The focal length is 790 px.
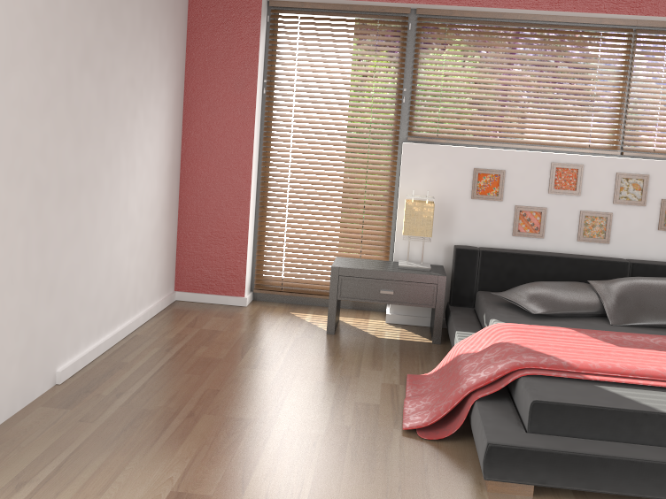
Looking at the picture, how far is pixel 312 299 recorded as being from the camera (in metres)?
5.61

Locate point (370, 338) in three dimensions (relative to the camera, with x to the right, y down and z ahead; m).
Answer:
(0.23, 0.54, 4.84)

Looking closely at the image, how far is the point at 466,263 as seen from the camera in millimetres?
4984

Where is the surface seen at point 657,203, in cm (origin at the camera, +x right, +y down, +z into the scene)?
(206, -30, 502)

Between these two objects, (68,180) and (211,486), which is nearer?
(211,486)

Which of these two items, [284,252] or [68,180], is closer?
[68,180]

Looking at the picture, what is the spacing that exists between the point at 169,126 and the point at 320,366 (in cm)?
191

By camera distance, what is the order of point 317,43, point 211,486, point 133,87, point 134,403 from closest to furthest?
point 211,486
point 134,403
point 133,87
point 317,43

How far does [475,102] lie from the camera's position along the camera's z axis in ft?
17.3

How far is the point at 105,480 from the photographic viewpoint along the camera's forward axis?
2705 millimetres

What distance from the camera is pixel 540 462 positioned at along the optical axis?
2791 millimetres

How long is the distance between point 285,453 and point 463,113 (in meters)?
3.08

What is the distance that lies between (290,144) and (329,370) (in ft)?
6.27

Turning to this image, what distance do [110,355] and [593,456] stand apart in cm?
247

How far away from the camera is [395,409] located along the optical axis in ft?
11.9

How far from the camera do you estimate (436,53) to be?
525 cm

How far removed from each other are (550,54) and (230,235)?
2464 millimetres

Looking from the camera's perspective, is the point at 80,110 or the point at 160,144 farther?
the point at 160,144

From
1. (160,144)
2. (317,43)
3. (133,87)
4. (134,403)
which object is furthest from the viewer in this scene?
(317,43)

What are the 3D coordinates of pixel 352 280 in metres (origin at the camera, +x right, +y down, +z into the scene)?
(0.12, 0.19, 4.81)

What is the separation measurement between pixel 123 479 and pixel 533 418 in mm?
1485

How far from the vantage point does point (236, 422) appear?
10.9 ft

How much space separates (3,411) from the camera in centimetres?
313
